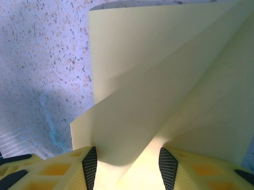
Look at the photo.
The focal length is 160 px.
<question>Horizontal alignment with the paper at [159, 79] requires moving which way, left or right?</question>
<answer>Looks like right.</answer>
